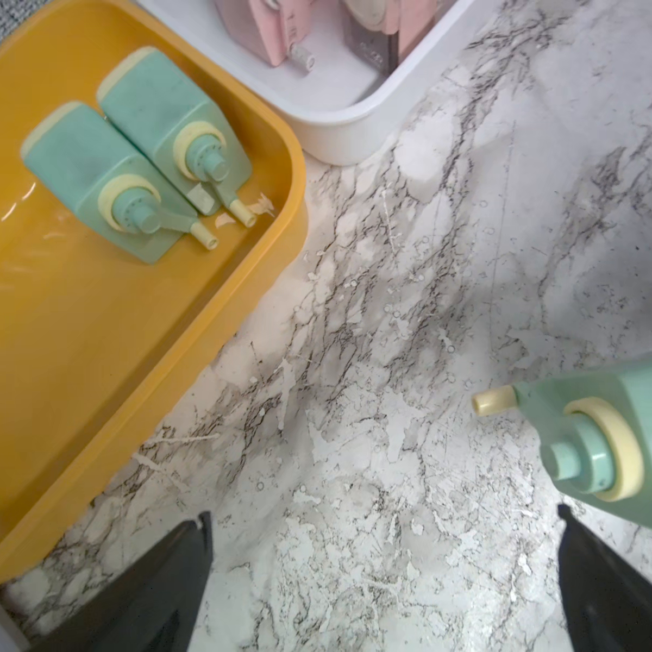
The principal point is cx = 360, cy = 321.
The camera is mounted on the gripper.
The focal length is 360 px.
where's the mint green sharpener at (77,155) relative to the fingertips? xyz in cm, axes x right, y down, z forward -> -17.2, -14.6, 11.6
